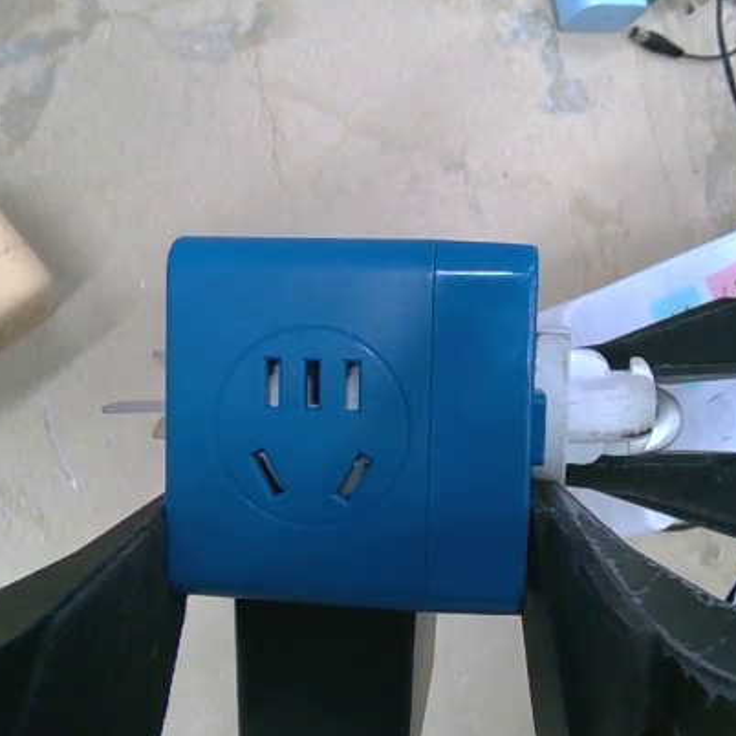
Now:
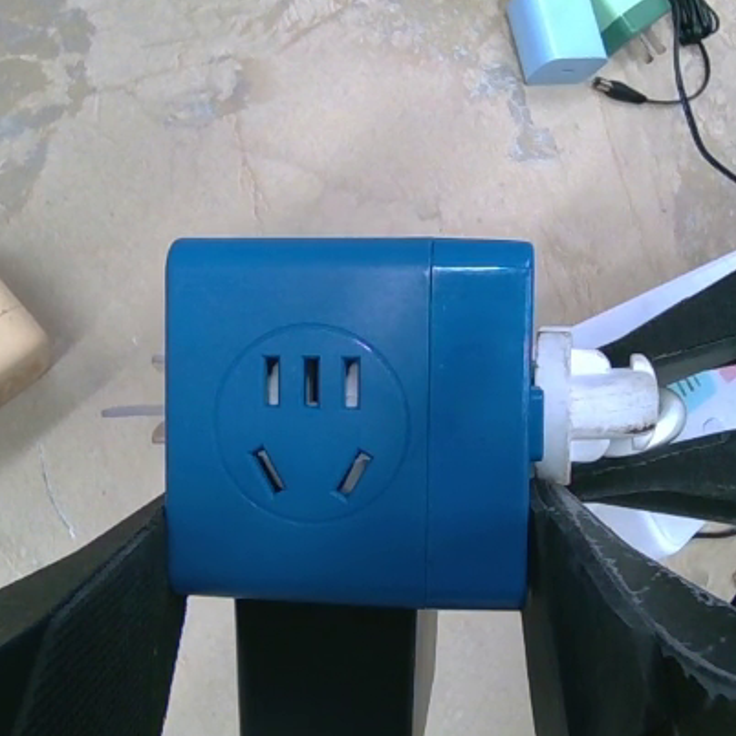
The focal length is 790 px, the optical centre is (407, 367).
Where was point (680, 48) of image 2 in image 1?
[723, 0]
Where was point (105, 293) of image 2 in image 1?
[113, 234]
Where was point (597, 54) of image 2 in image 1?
[637, 1]
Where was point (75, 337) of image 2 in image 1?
[82, 279]
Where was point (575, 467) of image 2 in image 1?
moved
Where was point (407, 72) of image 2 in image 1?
[437, 12]
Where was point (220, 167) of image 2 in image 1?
[237, 105]
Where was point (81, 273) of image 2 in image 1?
[88, 212]
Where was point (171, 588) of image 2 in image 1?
on the gripper
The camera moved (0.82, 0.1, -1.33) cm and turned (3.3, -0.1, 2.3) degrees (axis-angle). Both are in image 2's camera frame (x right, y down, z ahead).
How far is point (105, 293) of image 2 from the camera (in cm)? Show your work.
Match in image 1: (113, 234)
Lens distortion: small
Corrected for the turn = (113, 234) rotated by (-3.3, 0.1, -2.3) degrees = (113, 292)
Parallax in x = 113 - 105 = 8 px, too small to triangulate
Depth by eye ≈ 30.9 cm
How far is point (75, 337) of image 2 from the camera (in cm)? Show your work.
Match in image 1: (82, 279)
Lens distortion: small
Corrected for the turn = (82, 279) rotated by (-3.3, 0.1, -2.3) degrees = (83, 338)
Parallax in x = 83 - 75 = 8 px, too small to triangulate
Depth by eye ≈ 30.2 cm
